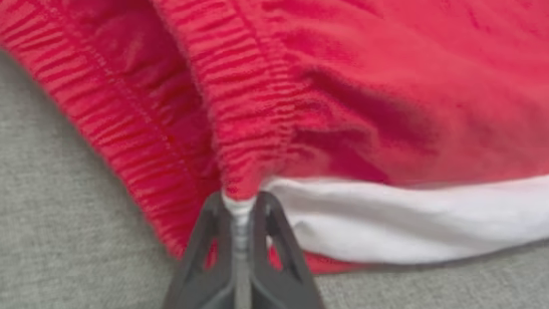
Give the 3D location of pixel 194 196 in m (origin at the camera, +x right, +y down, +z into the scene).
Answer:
(-0.019, 0.010, 0.119)

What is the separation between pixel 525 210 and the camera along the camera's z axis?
0.153 metres

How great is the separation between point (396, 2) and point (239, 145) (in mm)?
124

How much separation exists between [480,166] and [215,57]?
0.089 metres

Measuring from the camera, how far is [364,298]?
0.128 metres

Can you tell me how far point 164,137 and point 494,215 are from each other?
0.320 feet

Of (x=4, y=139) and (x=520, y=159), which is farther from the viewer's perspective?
(x=520, y=159)

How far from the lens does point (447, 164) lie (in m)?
0.141

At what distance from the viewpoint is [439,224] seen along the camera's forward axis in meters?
0.137

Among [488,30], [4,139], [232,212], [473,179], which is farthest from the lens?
[488,30]

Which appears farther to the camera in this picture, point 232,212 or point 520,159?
point 520,159

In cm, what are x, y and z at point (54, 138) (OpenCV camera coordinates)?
(-5.7, -0.4, 12.5)

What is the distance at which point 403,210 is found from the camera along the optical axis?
0.132 metres

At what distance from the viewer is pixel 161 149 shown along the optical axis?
122 millimetres

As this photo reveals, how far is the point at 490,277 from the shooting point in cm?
14.6

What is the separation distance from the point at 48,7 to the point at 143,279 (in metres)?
0.075

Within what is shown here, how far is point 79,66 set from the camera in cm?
12.6

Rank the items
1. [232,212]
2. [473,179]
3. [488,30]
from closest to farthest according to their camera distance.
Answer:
[232,212] → [473,179] → [488,30]

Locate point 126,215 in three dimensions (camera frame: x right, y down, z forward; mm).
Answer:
(-36, 15, 119)

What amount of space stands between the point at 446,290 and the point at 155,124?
0.300ft

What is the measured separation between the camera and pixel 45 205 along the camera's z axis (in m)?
0.113

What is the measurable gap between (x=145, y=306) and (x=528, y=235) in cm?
11.7
